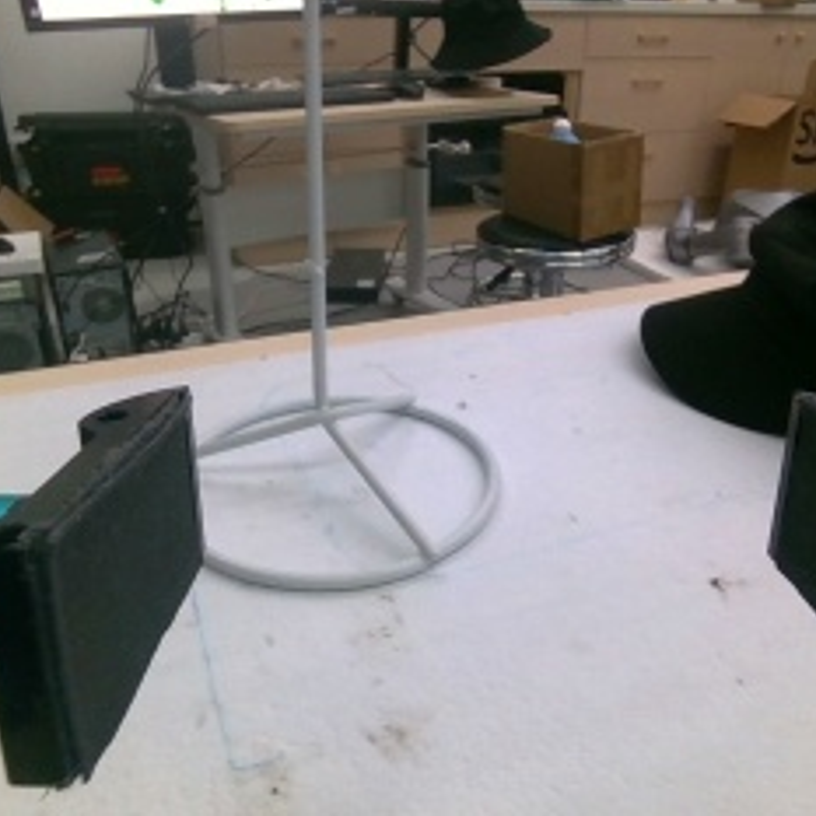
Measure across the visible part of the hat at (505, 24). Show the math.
Physical span ≈ 20.1 cm
Edge pixels: (446, 24), (541, 24)
Span in the image = 541 - 446 = 95 px
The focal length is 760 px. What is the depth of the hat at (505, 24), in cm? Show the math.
Distance from the camera = focal length × physical span / span in the image = 760 × 20.1 / 95 = 160.8 cm
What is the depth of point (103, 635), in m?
0.07
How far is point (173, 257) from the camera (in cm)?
264.6
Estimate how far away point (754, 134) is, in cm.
279.8
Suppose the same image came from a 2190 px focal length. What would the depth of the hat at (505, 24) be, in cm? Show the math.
Distance from the camera = focal length × physical span / span in the image = 2190 × 20.1 / 95 = 463.4 cm
